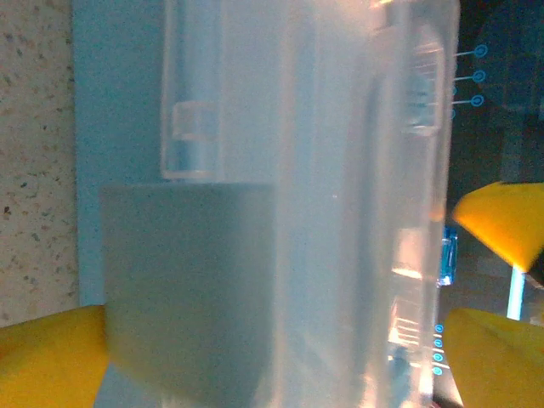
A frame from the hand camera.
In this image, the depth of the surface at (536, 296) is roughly 56.7cm.
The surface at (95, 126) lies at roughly 13.4cm from the camera.
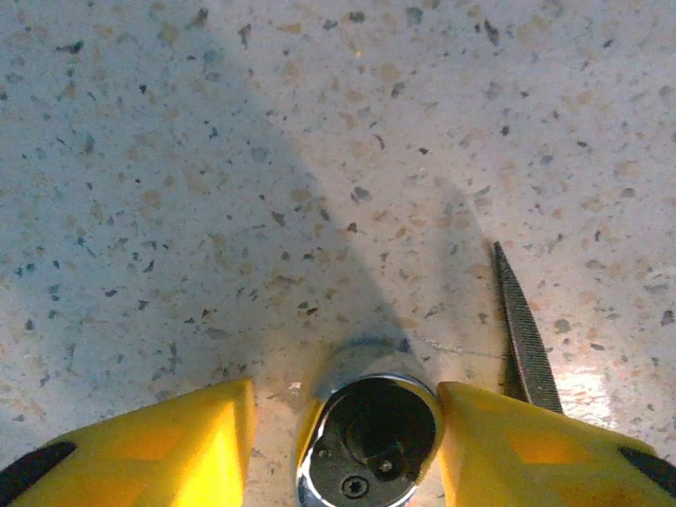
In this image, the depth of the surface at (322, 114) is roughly 7.6cm.
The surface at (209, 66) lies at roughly 7.4cm from the camera.
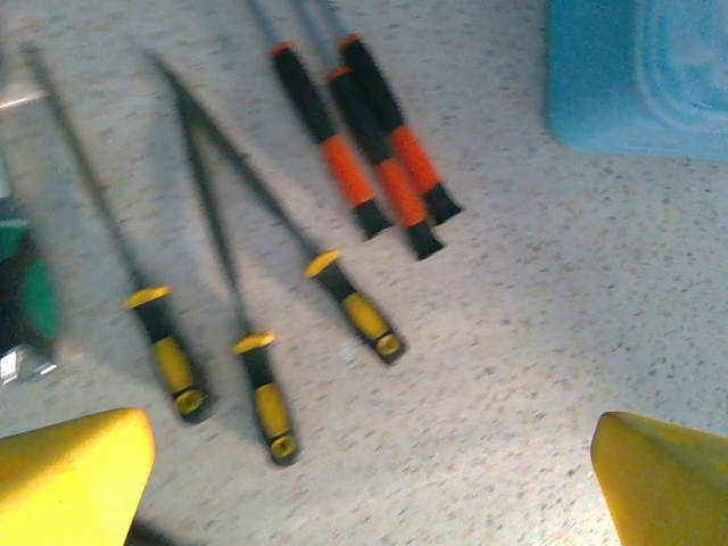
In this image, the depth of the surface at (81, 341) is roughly 18.9cm.
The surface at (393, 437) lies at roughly 21.5cm from the camera.
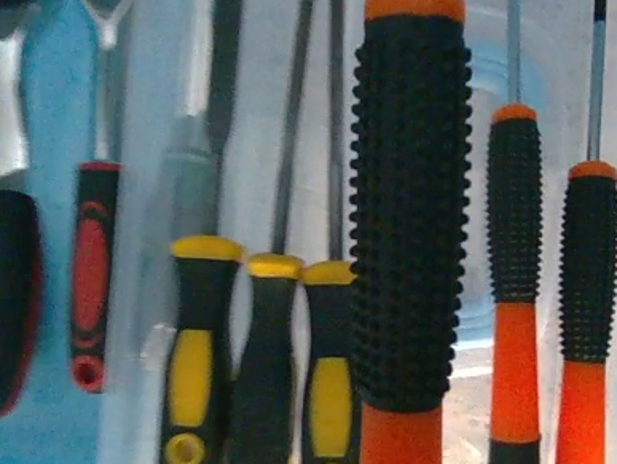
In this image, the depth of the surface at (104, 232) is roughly 18.8cm.
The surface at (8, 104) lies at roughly 20.5cm from the camera.
